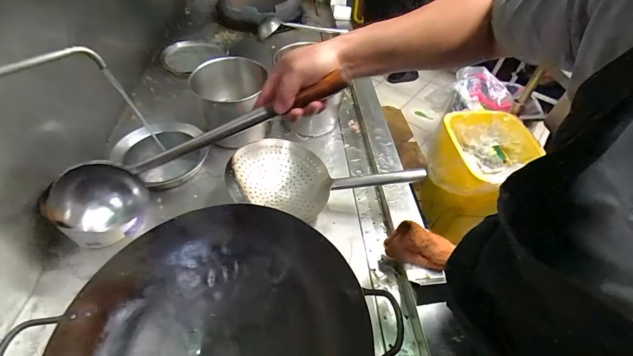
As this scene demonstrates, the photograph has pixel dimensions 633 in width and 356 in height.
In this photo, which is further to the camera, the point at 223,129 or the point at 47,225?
the point at 47,225

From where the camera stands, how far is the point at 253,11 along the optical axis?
4.814 ft

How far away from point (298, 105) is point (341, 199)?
1.500ft

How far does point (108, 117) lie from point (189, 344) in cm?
76.8

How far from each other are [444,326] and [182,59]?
1289 mm

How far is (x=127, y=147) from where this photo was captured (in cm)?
88.0

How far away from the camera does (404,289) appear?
2.226 feet

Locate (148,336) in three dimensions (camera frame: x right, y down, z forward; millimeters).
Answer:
(-280, 264, 507)

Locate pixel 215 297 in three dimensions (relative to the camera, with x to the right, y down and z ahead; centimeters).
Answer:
(-18.8, 22.2, 56.4)

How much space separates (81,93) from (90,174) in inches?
19.00

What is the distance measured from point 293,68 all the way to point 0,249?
73.2 cm

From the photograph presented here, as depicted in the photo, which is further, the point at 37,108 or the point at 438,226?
the point at 438,226

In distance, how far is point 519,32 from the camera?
13.05 inches

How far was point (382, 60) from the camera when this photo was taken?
41.6cm

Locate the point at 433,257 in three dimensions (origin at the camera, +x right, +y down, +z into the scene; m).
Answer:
(0.246, 0.167, 0.642)

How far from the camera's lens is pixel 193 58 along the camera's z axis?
1269 mm

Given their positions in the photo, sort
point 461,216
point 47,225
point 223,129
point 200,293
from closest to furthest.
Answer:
point 223,129 → point 200,293 → point 47,225 → point 461,216

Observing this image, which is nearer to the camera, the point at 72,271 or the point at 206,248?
the point at 206,248

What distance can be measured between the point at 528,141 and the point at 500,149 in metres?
0.12

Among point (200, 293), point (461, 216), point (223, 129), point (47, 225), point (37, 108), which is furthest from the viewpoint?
point (461, 216)

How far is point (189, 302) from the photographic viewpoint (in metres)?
0.55

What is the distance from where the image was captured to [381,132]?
99.2 cm

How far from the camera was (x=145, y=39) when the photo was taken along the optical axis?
1.37 metres
